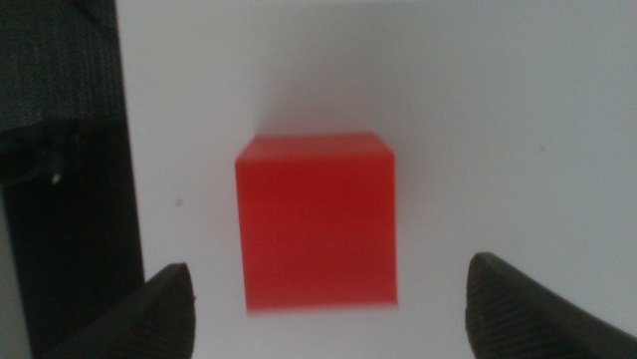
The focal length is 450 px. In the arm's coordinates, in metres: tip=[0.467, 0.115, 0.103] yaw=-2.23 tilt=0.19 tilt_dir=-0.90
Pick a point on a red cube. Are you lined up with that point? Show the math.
Red cube: at (317, 221)
Where the gripper would land: (327, 264)
Offset right in the picture ≈ -0.003 m
Offset up in the picture ≈ 0.014 m
Picture right, in the arm's axes = (cos(yaw), sin(yaw)) = (cos(-2.23), sin(-2.23)) = (-0.612, -0.790)
Picture up, in the arm's axes = (-sin(yaw), cos(yaw)) = (0.790, -0.612)
Move = offset right * picture right + offset up * picture up = -0.003 * (-0.612, -0.790) + 0.014 * (0.790, -0.612) = (0.013, -0.006) m
New position = tip + move = (0.467, 0.115) + (0.013, -0.006) = (0.480, 0.109) m
Distance to move = sqrt(0.013^2 + (-0.006)^2) = 0.014 m
Lined up (within 0.02 m)? 0.014 < 0.02, so yes
